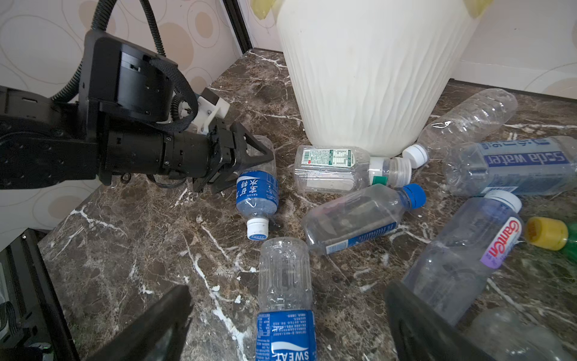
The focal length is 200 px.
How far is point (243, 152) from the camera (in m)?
0.266
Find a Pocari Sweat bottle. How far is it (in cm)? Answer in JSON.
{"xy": [257, 184], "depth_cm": 28.1}
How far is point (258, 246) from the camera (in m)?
0.309
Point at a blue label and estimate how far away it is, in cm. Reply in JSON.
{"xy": [285, 328], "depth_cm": 19.6}
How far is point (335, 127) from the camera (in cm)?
29.1
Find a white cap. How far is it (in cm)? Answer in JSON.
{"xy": [508, 198], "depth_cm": 23.1}
